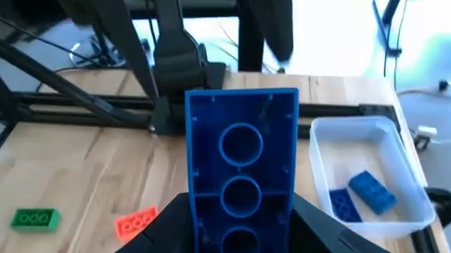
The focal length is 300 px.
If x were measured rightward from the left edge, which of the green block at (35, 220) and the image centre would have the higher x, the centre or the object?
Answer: The centre
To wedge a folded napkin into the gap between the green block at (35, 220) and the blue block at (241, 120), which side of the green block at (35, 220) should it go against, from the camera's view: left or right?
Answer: Right
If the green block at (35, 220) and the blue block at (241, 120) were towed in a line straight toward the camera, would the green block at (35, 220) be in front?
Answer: No
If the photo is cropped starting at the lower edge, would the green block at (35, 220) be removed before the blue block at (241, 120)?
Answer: Yes
